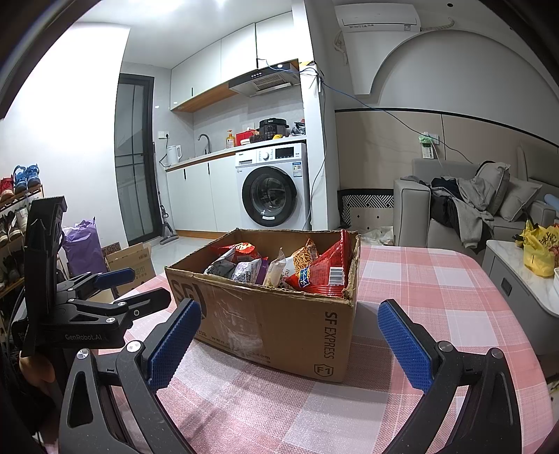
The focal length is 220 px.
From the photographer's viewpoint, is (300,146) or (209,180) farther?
(209,180)

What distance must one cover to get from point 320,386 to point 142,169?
10.015 feet

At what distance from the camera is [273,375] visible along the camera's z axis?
0.214 meters

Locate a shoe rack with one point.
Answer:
(17, 196)

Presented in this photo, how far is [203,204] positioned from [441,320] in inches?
100.90

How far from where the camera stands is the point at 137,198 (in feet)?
7.350

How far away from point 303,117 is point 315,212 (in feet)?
3.583

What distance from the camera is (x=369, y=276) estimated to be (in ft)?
1.359

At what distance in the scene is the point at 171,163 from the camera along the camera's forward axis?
2455 mm

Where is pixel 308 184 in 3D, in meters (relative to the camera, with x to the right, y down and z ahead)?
(0.169, -0.505, 1.845)

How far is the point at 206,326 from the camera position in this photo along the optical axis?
0.787 ft

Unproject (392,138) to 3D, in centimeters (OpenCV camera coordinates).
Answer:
(103.0, -102.7, 178.2)

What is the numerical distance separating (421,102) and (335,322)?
8.081ft

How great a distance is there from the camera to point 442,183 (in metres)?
1.386

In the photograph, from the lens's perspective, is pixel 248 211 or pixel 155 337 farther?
pixel 248 211

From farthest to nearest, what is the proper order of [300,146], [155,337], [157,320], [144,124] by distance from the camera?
1. [144,124]
2. [300,146]
3. [157,320]
4. [155,337]

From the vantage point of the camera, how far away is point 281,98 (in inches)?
80.66

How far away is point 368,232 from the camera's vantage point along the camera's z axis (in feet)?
6.953
